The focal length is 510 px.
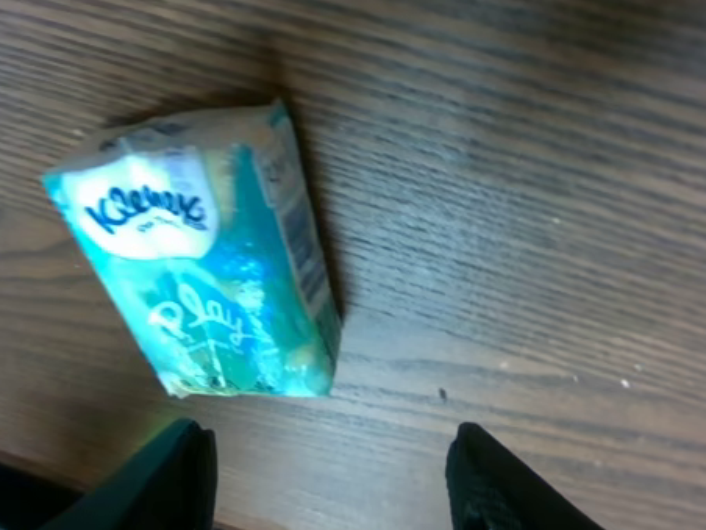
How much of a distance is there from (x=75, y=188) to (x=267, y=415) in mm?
120

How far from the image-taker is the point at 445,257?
13.1 centimetres

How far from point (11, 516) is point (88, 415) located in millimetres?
99

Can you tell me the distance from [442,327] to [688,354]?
0.205ft

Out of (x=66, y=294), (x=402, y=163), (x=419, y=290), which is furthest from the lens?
(x=66, y=294)

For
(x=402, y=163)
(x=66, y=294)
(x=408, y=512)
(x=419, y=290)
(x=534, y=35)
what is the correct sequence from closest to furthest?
(x=534, y=35) < (x=402, y=163) < (x=419, y=290) < (x=66, y=294) < (x=408, y=512)

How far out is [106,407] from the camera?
0.217m

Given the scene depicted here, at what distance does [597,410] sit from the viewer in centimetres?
15.6

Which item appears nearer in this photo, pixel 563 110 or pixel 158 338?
pixel 563 110

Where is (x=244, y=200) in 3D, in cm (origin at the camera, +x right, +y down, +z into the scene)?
(-2.1, -1.3, 9.9)

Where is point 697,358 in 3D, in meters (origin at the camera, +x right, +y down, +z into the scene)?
(0.089, 0.024, 0.136)

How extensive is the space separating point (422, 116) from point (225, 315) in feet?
0.205

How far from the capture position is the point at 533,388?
0.510 feet

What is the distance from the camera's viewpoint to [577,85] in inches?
3.95

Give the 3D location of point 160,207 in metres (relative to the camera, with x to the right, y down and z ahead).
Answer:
(-0.040, -0.012, 0.102)

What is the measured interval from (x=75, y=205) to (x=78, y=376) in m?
0.128

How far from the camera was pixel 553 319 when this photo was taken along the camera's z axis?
13.7 cm

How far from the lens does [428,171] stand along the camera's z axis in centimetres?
11.7

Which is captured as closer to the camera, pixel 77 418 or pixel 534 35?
pixel 534 35

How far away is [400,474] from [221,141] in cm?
15.6

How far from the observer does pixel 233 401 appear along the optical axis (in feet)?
0.632

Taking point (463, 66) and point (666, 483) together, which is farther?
point (666, 483)

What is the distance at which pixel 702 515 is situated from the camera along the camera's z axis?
177 mm
